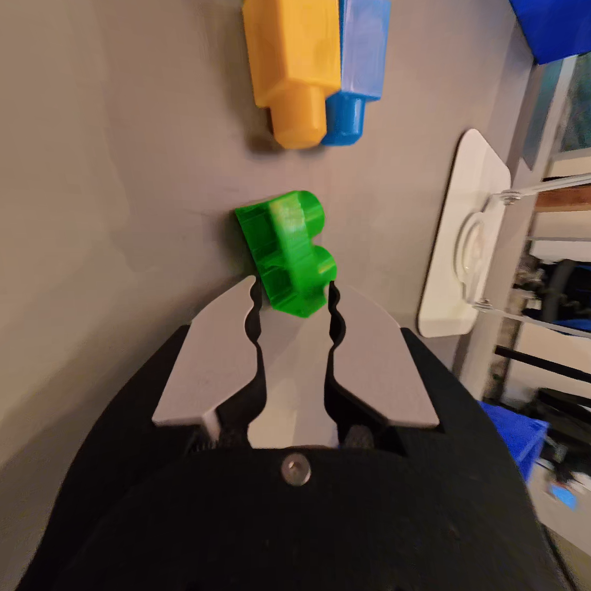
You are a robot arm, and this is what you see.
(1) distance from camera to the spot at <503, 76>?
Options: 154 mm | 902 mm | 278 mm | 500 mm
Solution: 278 mm
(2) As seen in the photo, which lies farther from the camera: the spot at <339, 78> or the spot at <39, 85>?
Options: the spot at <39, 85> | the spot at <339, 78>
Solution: the spot at <339, 78>
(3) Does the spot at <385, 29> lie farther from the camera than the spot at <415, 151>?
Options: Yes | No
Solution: No
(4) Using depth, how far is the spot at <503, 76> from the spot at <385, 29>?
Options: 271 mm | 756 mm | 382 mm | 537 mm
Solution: 271 mm
